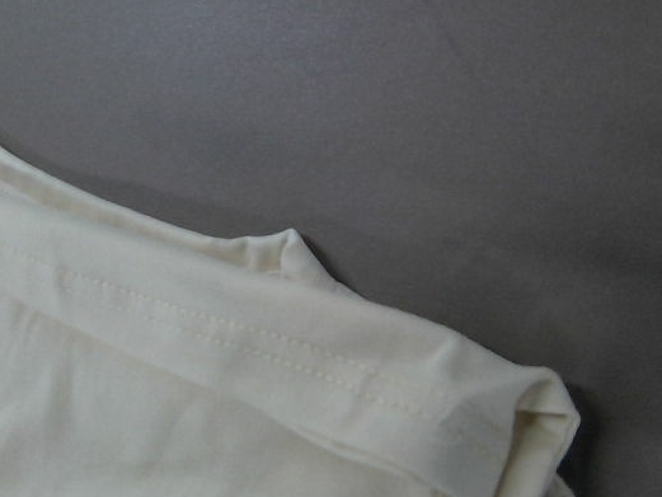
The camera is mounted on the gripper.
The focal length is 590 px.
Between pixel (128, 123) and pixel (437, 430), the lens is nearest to pixel (437, 430).
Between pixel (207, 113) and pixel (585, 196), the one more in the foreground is pixel (585, 196).
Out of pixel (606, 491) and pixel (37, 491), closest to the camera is pixel (606, 491).
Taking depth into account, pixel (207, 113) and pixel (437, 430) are one hundred twenty-two millimetres apart.
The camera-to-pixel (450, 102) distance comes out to one hundred sixty-four millimetres.
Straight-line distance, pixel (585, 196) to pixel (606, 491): seventy-six millimetres.
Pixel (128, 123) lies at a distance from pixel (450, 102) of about one hundred fourteen millimetres.
